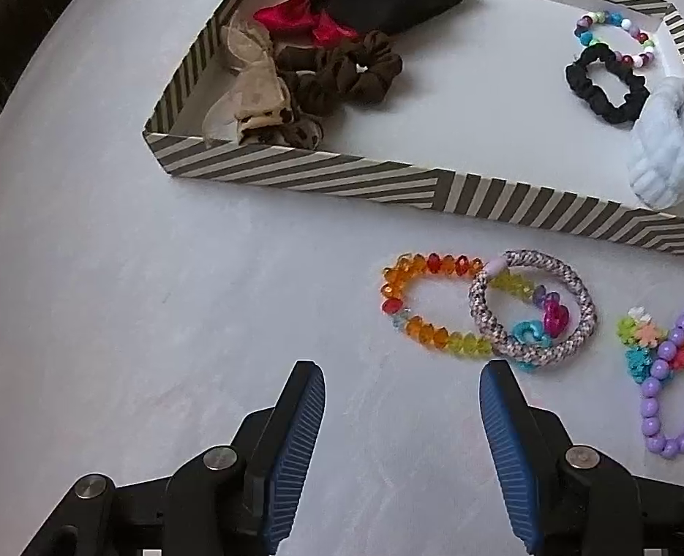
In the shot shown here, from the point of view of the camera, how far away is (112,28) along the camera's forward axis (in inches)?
11.58

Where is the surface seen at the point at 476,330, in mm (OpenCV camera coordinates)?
(59, 24, 192)

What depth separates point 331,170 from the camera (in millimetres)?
198

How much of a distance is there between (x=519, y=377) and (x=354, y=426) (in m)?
0.07

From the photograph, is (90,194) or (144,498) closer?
(144,498)

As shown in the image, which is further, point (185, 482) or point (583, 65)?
point (583, 65)

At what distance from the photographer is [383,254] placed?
0.684ft

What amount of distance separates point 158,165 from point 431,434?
7.88 inches

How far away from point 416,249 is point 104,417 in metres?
0.17

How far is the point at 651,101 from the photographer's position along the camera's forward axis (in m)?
0.19

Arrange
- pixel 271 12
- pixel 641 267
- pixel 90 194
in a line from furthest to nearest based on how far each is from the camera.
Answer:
pixel 271 12 → pixel 90 194 → pixel 641 267

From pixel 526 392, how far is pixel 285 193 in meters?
0.15

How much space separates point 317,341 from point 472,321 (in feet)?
0.23

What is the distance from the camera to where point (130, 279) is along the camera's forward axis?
0.21m

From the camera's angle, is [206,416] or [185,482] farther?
[206,416]

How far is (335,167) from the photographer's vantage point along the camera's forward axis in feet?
0.64

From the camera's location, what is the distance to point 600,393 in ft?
0.58

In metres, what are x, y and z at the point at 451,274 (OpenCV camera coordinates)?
(0.050, -0.001, 0.202)

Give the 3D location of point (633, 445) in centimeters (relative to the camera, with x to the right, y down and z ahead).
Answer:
(13.2, 8.1, 16.6)

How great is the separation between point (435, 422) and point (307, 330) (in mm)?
68

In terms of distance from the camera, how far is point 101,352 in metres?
0.20

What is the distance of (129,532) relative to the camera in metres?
0.07

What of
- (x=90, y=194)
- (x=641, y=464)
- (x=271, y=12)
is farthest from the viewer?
(x=271, y=12)
